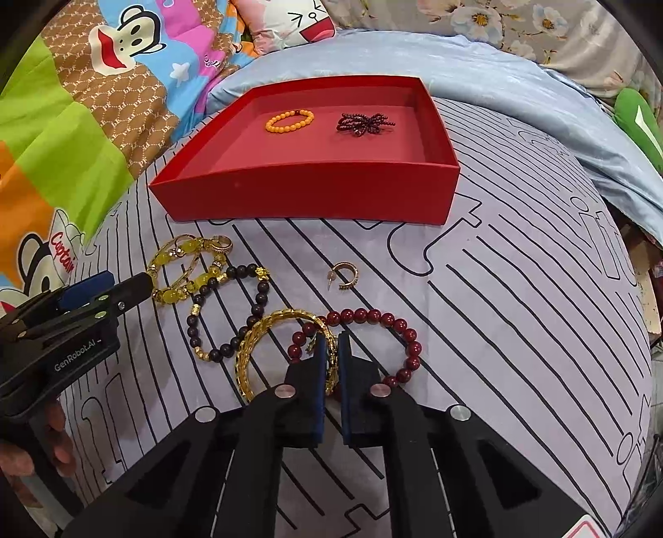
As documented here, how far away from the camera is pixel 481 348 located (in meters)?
0.12

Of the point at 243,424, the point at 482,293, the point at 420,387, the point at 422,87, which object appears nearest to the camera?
the point at 243,424

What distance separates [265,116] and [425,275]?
1.084ft

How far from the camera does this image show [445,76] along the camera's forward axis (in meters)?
0.30

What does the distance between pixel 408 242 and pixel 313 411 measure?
0.13m

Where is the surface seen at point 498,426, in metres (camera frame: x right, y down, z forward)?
(0.089, 0.079, 0.099)

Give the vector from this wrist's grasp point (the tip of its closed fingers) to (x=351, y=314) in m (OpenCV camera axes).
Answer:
(0.009, -0.016, 0.014)

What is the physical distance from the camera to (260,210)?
18.6 cm

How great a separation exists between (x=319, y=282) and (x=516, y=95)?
1.537 ft

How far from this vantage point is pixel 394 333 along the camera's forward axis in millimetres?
138

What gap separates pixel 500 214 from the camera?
0.17 m

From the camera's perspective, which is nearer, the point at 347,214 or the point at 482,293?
the point at 482,293

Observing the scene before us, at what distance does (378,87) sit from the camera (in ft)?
0.90

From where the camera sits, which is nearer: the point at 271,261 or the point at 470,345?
the point at 470,345

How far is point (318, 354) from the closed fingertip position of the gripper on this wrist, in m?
0.03

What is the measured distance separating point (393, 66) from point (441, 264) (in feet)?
1.38

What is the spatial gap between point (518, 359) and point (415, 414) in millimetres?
98

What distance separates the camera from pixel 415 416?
0.211 feet

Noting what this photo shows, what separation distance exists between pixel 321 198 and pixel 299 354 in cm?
10.1

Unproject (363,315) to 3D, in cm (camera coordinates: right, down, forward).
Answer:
(1.7, 2.1, 14.2)

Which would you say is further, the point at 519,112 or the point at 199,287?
the point at 519,112

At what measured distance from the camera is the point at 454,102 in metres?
0.29

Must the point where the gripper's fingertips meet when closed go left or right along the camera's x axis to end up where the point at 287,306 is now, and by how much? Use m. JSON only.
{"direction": "left", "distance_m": 0.029}

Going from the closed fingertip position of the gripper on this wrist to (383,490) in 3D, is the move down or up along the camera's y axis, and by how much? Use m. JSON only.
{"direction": "down", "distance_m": 0.069}

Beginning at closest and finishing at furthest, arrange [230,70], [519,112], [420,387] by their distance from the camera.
[420,387]
[519,112]
[230,70]

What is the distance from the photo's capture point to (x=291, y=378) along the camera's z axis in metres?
0.09

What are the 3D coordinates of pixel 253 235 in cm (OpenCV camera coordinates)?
(-6.1, -3.3, 19.0)
